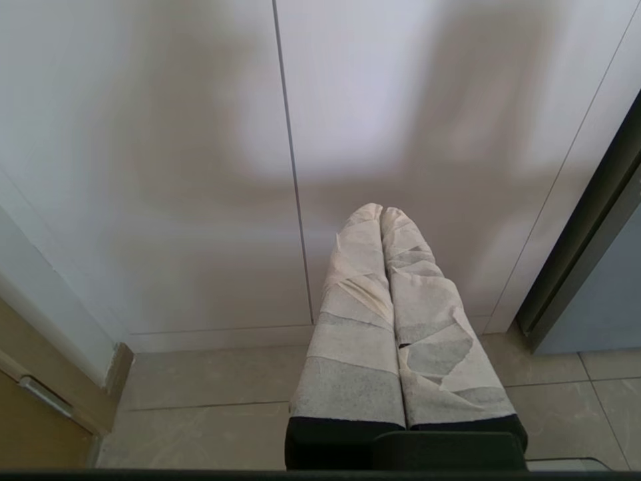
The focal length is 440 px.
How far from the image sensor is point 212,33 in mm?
548

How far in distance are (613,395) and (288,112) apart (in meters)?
1.08

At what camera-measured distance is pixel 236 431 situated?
1.04 metres

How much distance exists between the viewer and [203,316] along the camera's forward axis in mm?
1051

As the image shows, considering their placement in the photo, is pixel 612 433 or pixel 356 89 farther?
pixel 612 433

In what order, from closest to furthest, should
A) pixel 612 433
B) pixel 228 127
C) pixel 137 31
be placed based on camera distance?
pixel 137 31 → pixel 228 127 → pixel 612 433

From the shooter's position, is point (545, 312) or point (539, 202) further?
point (545, 312)

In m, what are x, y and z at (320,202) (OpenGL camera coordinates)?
(0.000, 0.068, -0.781)

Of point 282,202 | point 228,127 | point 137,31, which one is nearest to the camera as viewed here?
point 137,31

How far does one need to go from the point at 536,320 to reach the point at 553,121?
601 mm

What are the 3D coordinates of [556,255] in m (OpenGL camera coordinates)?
(0.529, -0.033, -0.951)

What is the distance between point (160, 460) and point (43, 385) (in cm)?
33.5

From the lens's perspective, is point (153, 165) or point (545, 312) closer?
point (153, 165)

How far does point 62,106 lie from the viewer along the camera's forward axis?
61.3cm

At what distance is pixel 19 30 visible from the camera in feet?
1.76

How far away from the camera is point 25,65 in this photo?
1.864ft

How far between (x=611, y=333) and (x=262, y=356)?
895 mm

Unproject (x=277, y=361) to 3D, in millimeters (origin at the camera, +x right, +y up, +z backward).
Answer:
(-113, -316, -1151)

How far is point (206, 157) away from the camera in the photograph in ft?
2.28

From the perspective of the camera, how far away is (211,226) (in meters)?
0.81

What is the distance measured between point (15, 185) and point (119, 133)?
0.689 feet

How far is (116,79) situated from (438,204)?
1.797 ft

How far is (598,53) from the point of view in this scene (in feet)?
1.90
